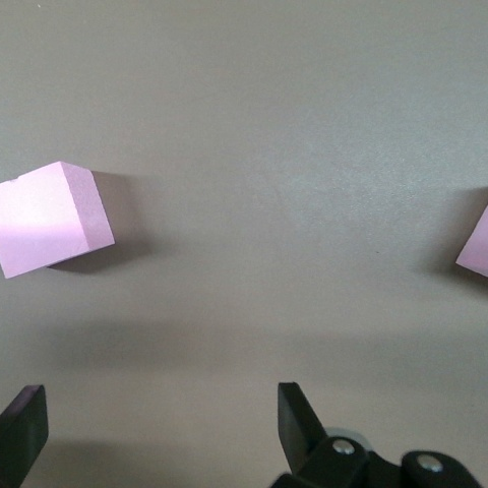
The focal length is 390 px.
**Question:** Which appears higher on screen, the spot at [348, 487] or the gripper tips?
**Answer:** the gripper tips

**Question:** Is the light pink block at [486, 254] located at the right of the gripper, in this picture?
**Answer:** yes

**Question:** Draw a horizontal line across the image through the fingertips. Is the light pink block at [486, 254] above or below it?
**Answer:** above

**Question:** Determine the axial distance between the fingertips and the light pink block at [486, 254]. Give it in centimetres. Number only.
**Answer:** 9.3

